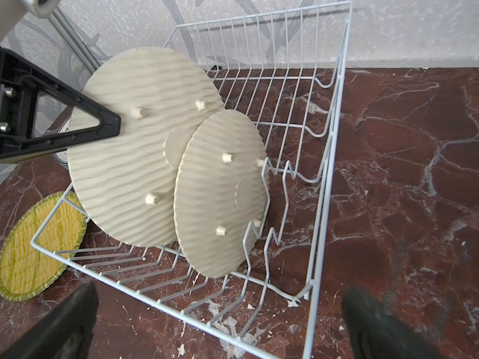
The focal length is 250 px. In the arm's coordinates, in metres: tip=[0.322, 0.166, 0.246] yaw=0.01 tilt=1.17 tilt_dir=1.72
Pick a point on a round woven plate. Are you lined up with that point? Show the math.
Round woven plate: pixel (124, 168)
Spot straight below the gripper: (286, 345)
Gap right in the image ≈ -0.092 m
Gap up in the image ≈ 0.099 m
Image right, in the arm's axes = (cos(yaw), sin(yaw)) = (cos(0.01), sin(0.01)) = (1.000, 0.010)
Image up, in the arm's axes = (-sin(yaw), cos(yaw)) = (-0.010, 1.000)
Move = gap right * image right + gap up * image up = -0.092 * (1.000, 0.010) + 0.099 * (-0.010, 1.000) = (-0.093, 0.098) m
Target = tip + move = (0.322, 0.166) + (-0.093, 0.098) = (0.229, 0.264) m
Length of the move = sqrt((-0.093)^2 + 0.098^2) = 0.135 m
Lined up (within 0.02 m)? 0.135 >= 0.02, so no
